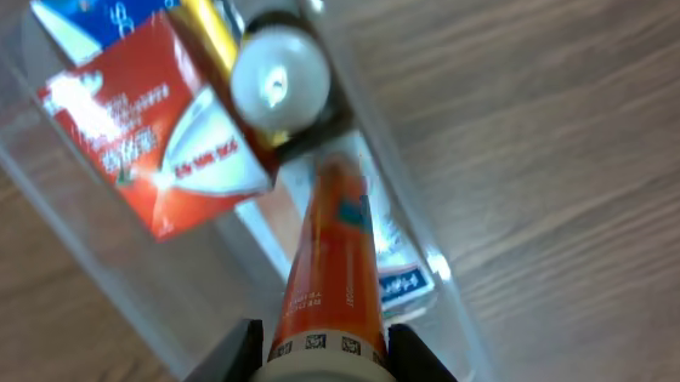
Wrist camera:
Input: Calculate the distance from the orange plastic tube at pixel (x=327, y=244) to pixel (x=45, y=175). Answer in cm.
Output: 23 centimeters.
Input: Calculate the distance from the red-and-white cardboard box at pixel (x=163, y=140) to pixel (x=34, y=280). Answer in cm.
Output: 20 centimeters.
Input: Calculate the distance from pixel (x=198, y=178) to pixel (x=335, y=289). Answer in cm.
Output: 12 centimeters.
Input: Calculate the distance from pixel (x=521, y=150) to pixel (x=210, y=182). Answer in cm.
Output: 18 centimeters.
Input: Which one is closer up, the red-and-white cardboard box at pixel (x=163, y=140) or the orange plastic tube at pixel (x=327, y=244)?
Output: The orange plastic tube.
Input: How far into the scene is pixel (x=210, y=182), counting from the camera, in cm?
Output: 19 centimeters.
